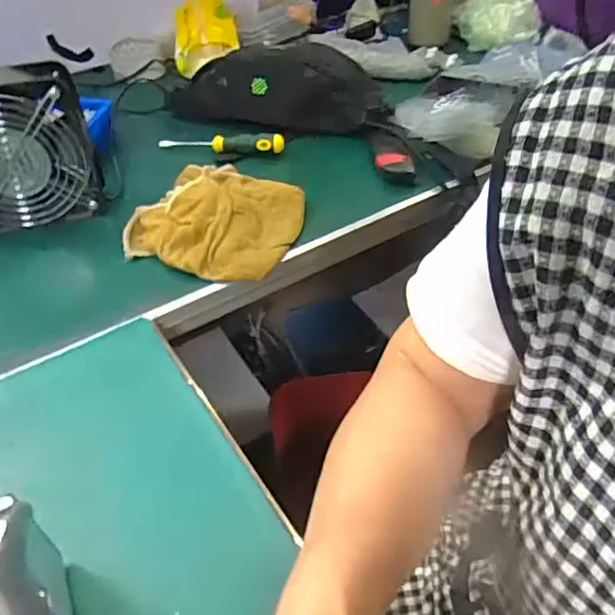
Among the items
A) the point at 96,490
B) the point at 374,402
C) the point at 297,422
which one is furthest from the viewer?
the point at 297,422

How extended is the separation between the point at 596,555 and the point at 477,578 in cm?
20.3

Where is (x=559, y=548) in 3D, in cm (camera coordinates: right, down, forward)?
(12.0, 11.5, 26.9)

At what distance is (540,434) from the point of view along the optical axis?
0.290m

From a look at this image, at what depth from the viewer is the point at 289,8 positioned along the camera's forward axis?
1007 mm

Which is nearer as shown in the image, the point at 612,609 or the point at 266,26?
the point at 612,609

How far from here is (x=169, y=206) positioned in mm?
558

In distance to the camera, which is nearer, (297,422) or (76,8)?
(297,422)

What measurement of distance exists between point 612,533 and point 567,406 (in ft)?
0.189

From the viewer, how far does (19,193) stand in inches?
22.66

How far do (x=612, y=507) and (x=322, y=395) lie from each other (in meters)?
0.838

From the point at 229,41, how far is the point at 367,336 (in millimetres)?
742

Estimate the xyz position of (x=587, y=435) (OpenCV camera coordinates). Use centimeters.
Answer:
(12.4, 5.7, 25.1)

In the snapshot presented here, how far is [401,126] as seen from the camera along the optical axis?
2.274 feet

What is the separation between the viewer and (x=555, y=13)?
858 mm

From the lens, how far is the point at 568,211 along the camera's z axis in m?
0.225

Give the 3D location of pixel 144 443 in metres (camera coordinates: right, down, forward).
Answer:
(-0.115, 0.095, 0.397)

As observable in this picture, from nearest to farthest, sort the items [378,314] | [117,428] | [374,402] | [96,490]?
1. [374,402]
2. [96,490]
3. [117,428]
4. [378,314]

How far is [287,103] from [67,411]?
19.34 inches

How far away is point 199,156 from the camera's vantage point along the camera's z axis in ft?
2.393

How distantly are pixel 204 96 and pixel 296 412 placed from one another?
588 mm

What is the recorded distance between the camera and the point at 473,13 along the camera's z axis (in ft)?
2.918
